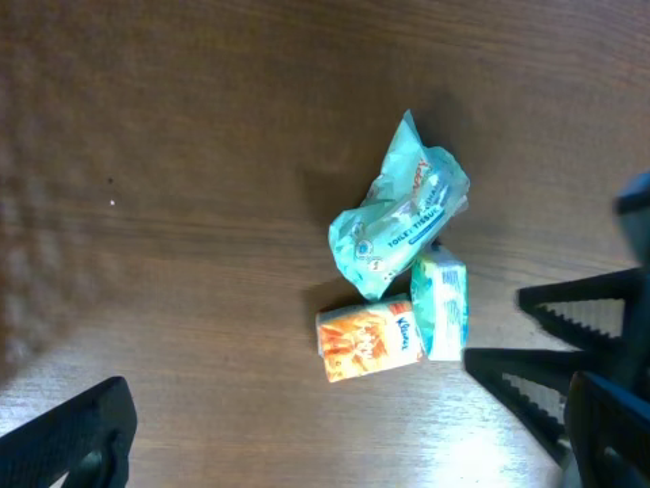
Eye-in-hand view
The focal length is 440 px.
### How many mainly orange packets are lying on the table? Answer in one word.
One

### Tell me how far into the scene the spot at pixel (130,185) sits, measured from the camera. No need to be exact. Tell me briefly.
32 centimeters.

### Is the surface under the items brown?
Yes, the surface is brown with a wood-like grain.

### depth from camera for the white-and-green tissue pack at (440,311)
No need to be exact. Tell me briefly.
30 centimeters.

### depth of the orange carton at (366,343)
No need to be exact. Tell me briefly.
Somewhere near 33 centimeters.

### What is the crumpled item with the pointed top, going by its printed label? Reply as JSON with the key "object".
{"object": "toilet tissue packet"}

